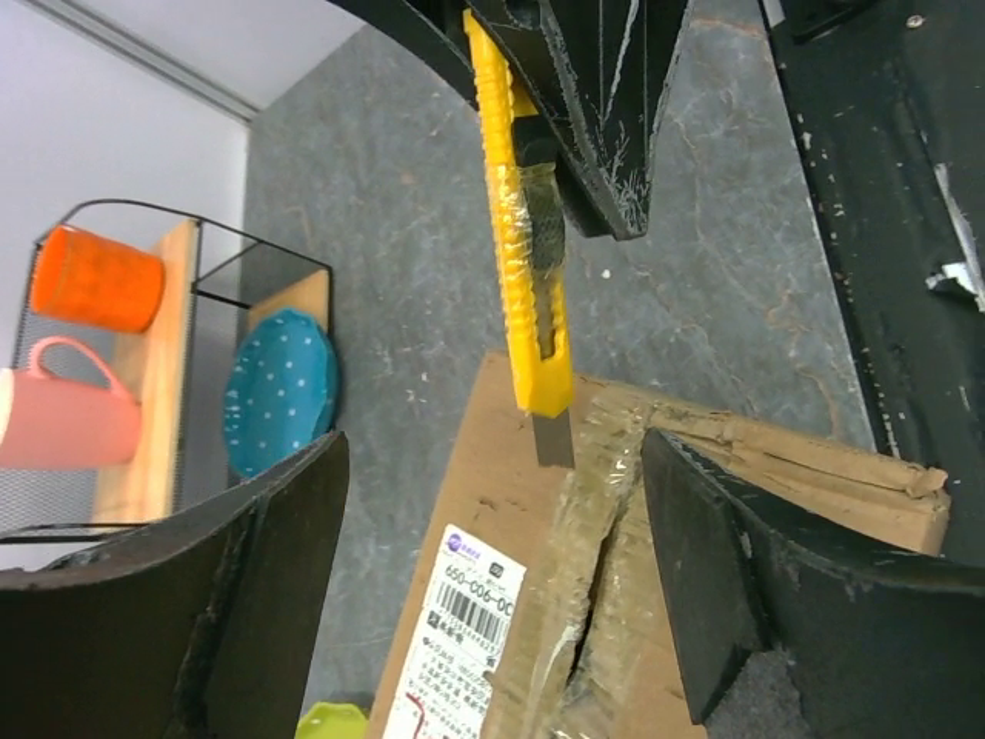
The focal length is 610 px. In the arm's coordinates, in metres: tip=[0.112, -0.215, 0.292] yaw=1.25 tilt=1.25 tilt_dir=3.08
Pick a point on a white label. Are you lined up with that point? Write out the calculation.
White label: pixel (442, 696)
Going straight down, the gripper lands at: (790, 500)
Error right in the image: about -0.110 m
Error up in the image: about -0.088 m
Image right, in the arm's axes = (cos(yaw), sin(yaw)) = (cos(1.25), sin(1.25)) = (0.315, 0.949)
Image up, in the arm's axes = (-sin(yaw), cos(yaw)) = (-0.949, 0.315)
Move = error right * image right + error up * image up = -0.110 * (0.315, 0.949) + (-0.088) * (-0.949, 0.315) = (0.049, -0.132) m
New position = tip + move = (0.112, -0.215) + (0.049, -0.132) = (0.161, -0.347) m
Length of the move = sqrt(0.049^2 + (-0.132)^2) = 0.141 m
Lined up (within 0.02 m)? 0.141 >= 0.02, so no
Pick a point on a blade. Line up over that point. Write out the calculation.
Blade: pixel (551, 431)
Going straight down, the gripper lands at: (790, 500)
Error right in the image: about -0.008 m
Error up in the image: about 0.010 m
Image right, in the arm's axes = (cos(yaw), sin(yaw)) = (cos(1.25), sin(1.25)) = (0.315, 0.949)
Image up, in the arm's axes = (-sin(yaw), cos(yaw)) = (-0.949, 0.315)
Move = error right * image right + error up * image up = -0.008 * (0.315, 0.949) + 0.010 * (-0.949, 0.315) = (-0.012, -0.004) m
New position = tip + move = (0.112, -0.215) + (-0.012, -0.004) = (0.100, -0.219) m
Length of the move = sqrt((-0.012)^2 + (-0.004)^2) = 0.013 m
Lined up before moving (within 0.02 m)? 0.013 < 0.02, so yes
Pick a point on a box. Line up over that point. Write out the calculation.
Box: pixel (534, 630)
Going straight down, the gripper lands at: (790, 500)
Error right in the image: about -0.058 m
Error up in the image: about -0.057 m
Image right, in the arm's axes = (cos(yaw), sin(yaw)) = (cos(1.25), sin(1.25)) = (0.315, 0.949)
Image up, in the arm's axes = (-sin(yaw), cos(yaw)) = (-0.949, 0.315)
Move = error right * image right + error up * image up = -0.058 * (0.315, 0.949) + (-0.057) * (-0.949, 0.315) = (0.036, -0.073) m
New position = tip + move = (0.112, -0.215) + (0.036, -0.073) = (0.148, -0.288) m
Length of the move = sqrt(0.036^2 + (-0.073)^2) = 0.081 m
Lined up before moving (within 0.02 m)? 0.081 >= 0.02, so no
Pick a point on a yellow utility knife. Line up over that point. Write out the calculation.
Yellow utility knife: pixel (525, 200)
Going straight down, the gripper lands at: (790, 500)
Error right in the image: about 0.011 m (measured parallel to the ground, though from here the point appears left of the landing spot)
Error up in the image: about 0.064 m
Image right, in the arm's axes = (cos(yaw), sin(yaw)) = (cos(1.25), sin(1.25)) = (0.315, 0.949)
Image up, in the arm's axes = (-sin(yaw), cos(yaw)) = (-0.949, 0.315)
Move = error right * image right + error up * image up = 0.011 * (0.315, 0.949) + 0.064 * (-0.949, 0.315) = (-0.057, 0.031) m
New position = tip + move = (0.112, -0.215) + (-0.057, 0.031) = (0.055, -0.184) m
Length of the move = sqrt((-0.057)^2 + 0.031^2) = 0.065 m
Lined up before moving (within 0.02 m)? 0.065 >= 0.02, so no
